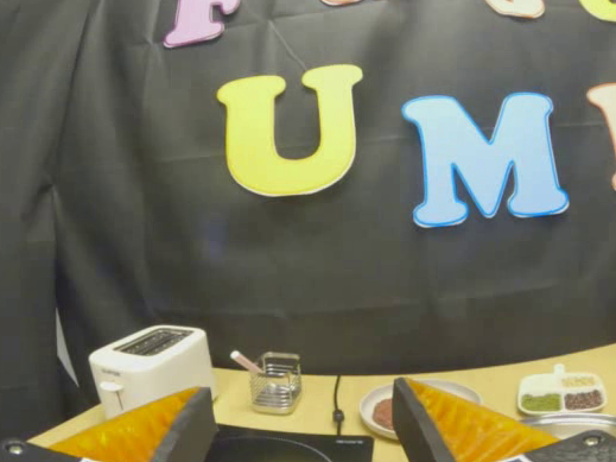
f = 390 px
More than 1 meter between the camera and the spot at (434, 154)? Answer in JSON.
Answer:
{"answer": false}
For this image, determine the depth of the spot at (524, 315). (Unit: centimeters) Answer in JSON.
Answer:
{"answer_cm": 76.0}
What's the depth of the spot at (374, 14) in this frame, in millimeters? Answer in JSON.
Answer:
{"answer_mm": 833}
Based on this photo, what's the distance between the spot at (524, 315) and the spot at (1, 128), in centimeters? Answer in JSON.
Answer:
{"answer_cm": 143.3}
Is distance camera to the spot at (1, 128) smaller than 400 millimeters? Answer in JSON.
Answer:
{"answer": false}
